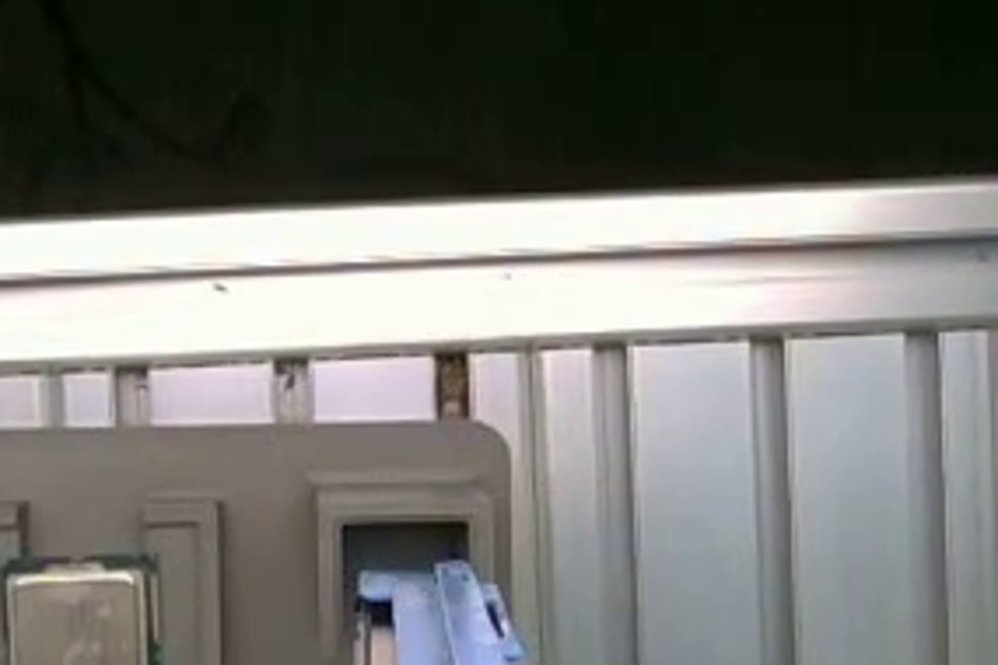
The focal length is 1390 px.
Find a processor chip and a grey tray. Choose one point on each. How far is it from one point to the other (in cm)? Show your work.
Processor chip: pixel (82, 635), depth ~ 32.5 cm
Grey tray: pixel (267, 477), depth ~ 33.8 cm
Difference across the image ~ 5.6 cm
Depth difference = 33.8 - 32.5 = 1.3 cm
Total distance = sqrt(difference across the image**2 + depth difference**2) = sqrt(5.6**2 + 1.3**2) = 5.7 cm
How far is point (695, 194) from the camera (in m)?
0.348
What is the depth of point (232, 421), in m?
0.343
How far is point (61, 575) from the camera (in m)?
0.325
